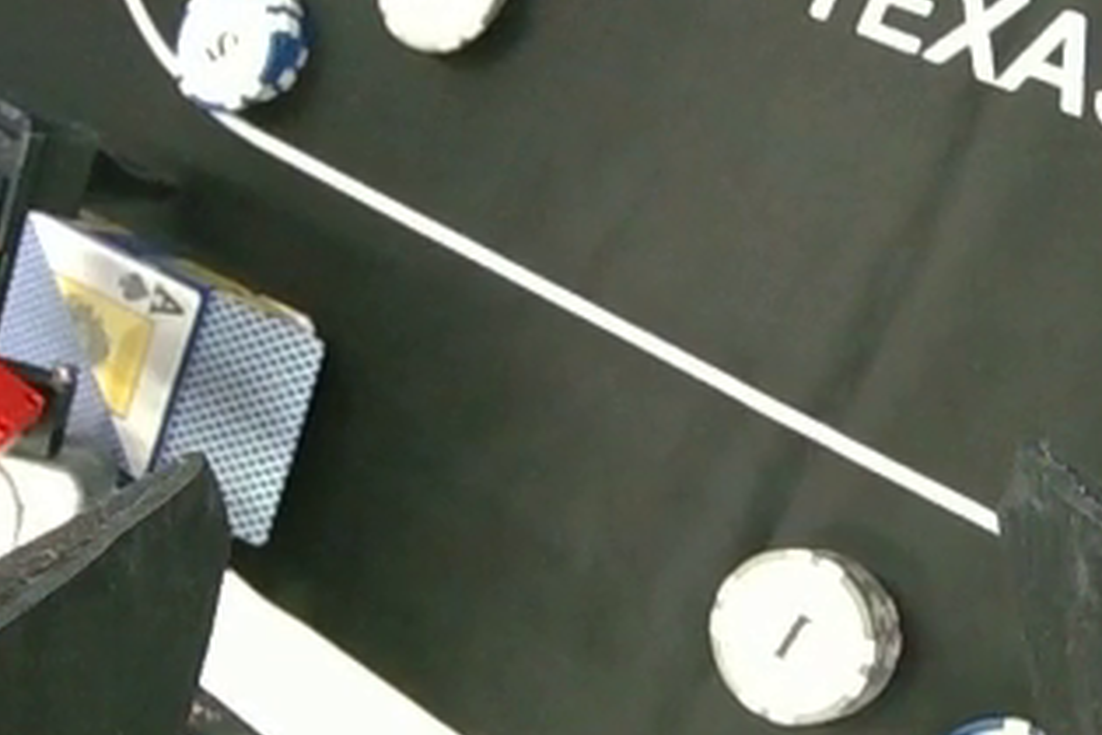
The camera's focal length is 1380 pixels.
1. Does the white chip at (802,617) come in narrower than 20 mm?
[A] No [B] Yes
A
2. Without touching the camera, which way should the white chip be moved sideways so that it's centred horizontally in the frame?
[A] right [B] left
B
